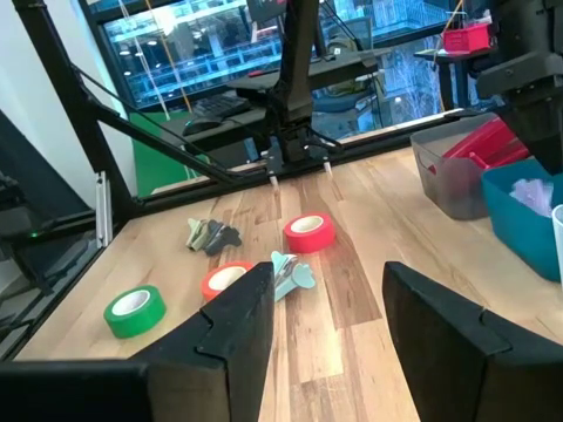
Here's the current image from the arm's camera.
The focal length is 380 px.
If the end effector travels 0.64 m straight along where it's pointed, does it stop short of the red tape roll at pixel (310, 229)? no
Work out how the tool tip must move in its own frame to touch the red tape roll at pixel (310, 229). 0.004 m right, 0.138 m down, 0.356 m forward
